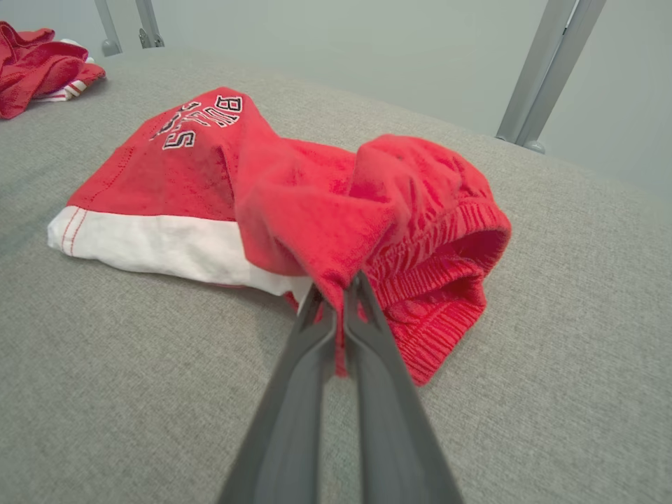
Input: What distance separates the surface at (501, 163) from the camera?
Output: Roughly 31.2 centimetres.
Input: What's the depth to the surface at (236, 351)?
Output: The surface at (236, 351) sits about 17.5 centimetres away.
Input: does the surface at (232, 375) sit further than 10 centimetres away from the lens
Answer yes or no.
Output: Yes
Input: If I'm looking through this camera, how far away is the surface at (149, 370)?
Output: Roughly 16.9 centimetres.
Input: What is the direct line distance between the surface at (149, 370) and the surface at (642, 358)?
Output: roughly 25.4 centimetres
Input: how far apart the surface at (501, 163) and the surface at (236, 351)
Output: It's about 27.5 centimetres.
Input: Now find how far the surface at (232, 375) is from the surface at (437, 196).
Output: Looks like 12.6 centimetres.
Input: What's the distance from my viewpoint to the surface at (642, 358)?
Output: Its depth is about 18.0 centimetres.
